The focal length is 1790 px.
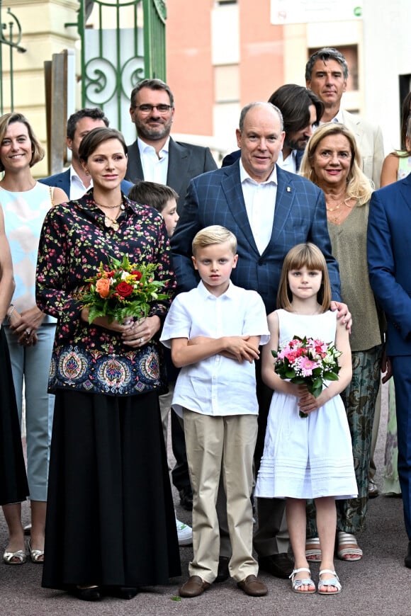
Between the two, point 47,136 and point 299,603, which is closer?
point 299,603

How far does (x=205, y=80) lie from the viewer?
70487 mm

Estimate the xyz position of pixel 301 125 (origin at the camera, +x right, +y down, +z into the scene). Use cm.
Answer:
(57, -108, 1059)

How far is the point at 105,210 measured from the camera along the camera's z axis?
8.68 metres

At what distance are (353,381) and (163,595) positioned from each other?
5.82ft

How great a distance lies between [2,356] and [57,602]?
144cm

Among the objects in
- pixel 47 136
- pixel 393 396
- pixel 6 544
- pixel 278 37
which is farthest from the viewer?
pixel 278 37

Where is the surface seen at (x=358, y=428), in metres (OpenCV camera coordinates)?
(0.82, 0.64, 9.58)

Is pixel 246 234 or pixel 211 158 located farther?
pixel 211 158

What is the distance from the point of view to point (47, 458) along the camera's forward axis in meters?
9.87

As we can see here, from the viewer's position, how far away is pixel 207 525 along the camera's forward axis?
849cm

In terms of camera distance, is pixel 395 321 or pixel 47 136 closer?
pixel 395 321

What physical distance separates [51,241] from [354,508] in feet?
7.49

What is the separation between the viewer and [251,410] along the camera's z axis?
28.0 feet

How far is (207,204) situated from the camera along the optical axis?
29.8ft

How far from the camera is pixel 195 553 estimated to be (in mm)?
8498

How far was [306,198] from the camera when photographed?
9.10 metres

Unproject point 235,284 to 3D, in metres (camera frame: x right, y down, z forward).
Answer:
(0.15, -0.12, 8.98)

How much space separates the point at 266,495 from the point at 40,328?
70.8 inches

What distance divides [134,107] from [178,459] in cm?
226

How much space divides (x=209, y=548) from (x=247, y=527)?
21 cm

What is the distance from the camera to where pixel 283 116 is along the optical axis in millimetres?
10551

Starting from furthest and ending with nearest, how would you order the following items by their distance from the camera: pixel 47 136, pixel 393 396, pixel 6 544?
1. pixel 47 136
2. pixel 393 396
3. pixel 6 544
